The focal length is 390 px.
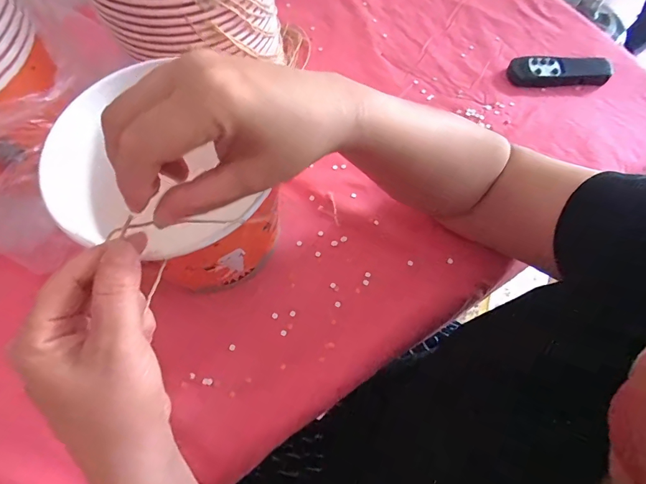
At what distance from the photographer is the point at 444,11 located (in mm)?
533

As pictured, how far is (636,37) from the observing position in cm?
180.6

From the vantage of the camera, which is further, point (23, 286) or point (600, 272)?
point (23, 286)

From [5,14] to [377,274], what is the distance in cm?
36.6

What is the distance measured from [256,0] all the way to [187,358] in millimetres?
319

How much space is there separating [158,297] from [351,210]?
197mm

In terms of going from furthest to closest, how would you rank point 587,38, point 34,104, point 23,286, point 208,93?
point 587,38
point 23,286
point 34,104
point 208,93

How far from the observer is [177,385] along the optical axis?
32.3 cm

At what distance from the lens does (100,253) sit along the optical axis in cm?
20.0

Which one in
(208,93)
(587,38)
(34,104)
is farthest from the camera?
(587,38)

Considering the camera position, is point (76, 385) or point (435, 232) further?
point (435, 232)

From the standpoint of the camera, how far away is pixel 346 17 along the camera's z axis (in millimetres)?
513

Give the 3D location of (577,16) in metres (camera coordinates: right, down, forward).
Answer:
(0.343, -0.304, 0.520)

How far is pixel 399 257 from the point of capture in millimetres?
374

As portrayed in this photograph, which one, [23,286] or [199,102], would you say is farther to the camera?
[23,286]

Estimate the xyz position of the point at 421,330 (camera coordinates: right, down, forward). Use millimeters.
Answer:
(89, 80, 352)

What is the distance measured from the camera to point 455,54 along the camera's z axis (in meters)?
0.492

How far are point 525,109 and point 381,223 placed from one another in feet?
0.753

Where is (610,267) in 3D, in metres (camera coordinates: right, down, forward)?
(0.223, 0.020, 0.300)

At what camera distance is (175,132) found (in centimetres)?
16.1

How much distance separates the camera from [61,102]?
1.042ft

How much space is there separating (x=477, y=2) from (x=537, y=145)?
0.826ft

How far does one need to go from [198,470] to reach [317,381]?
11.4 cm
